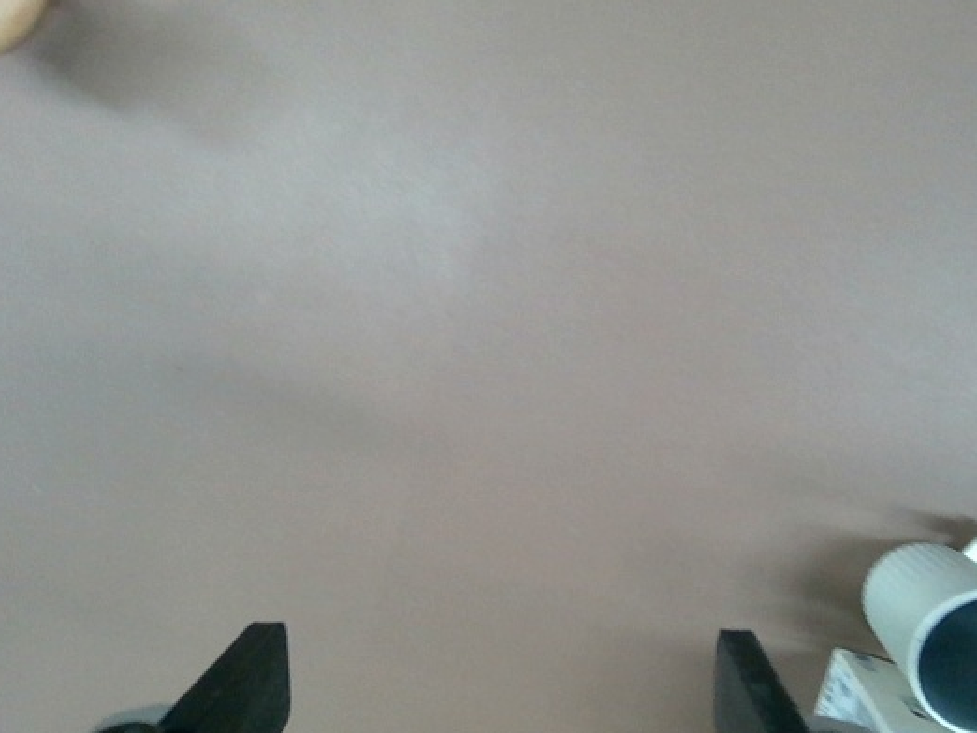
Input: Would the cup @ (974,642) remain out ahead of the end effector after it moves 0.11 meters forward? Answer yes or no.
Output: Yes
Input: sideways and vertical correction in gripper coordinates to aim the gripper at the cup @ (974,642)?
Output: The in-plane displacement from the gripper axis to the cup @ (974,642) amounts to 10.7 inches to the right and 4.5 inches down.
